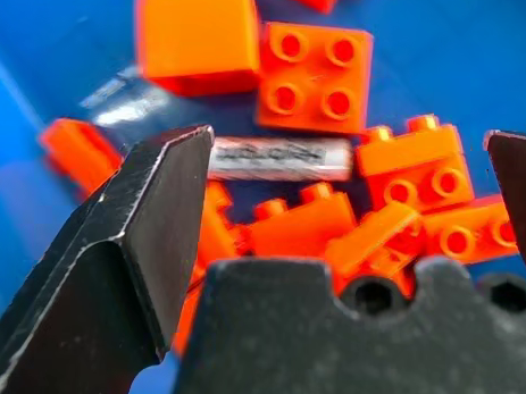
Do you know how wide the orange brick at x=316, y=67 is?
(a) 21.7 cm (b) 6.0 cm (c) 11.4 cm (d) 3.2 cm
(d) 3.2 cm
From this vantage point, how far off is the orange brick at x=316, y=67?
(a) 13.5 cm (b) 7.2 cm (c) 47.6 cm (d) 25.4 cm
(a) 13.5 cm
